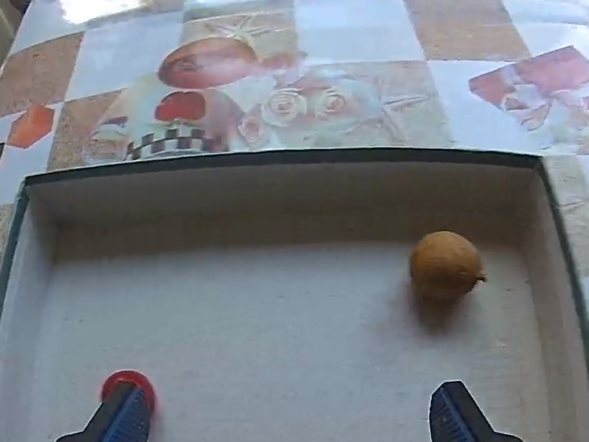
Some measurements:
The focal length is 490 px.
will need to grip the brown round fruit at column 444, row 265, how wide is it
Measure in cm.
It's about 2.8 cm across.
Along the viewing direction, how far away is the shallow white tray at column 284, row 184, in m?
Somewhere near 0.184 m.
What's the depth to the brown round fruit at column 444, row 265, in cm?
16.4 cm or so.
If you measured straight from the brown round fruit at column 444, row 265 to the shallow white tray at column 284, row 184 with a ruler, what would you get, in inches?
~2.6 in
